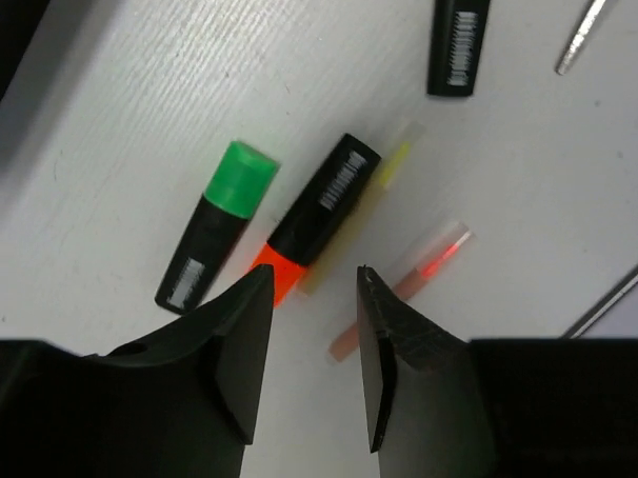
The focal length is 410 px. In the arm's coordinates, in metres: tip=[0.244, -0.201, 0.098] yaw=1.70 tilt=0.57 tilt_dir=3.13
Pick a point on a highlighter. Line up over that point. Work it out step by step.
Highlighter: pixel (329, 198)
Spot straight below the gripper: (307, 218)
Offset right in the picture ≈ 0.011 m
Offset up in the picture ≈ 0.010 m
Picture right, in the arm's axes = (cos(yaw), sin(yaw)) = (cos(1.70), sin(1.70)) = (-0.129, 0.992)
Picture up, in the arm's axes = (-sin(yaw), cos(yaw)) = (-0.992, -0.129)
Move = offset right × picture right + offset up × picture up = 0.011 × (-0.129, 0.992) + 0.010 × (-0.992, -0.129) = (-0.011, 0.010) m
Target = tip + move = (0.244, -0.201) + (-0.011, 0.010) = (0.233, -0.191) m
Length of the move = √((-0.011)² + 0.010²) = 0.015 m
Lined up before moving (within 0.02 m)? 0.015 < 0.02, so yes
